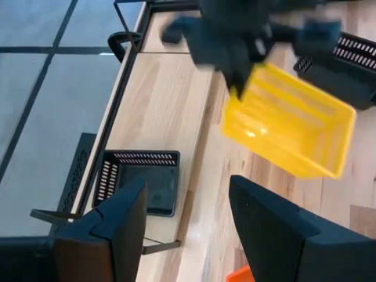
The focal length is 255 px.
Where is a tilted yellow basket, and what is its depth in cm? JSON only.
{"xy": [293, 129], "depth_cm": 37.3}
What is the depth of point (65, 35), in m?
2.166
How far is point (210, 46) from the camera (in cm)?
22.5
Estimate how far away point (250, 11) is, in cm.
20.8
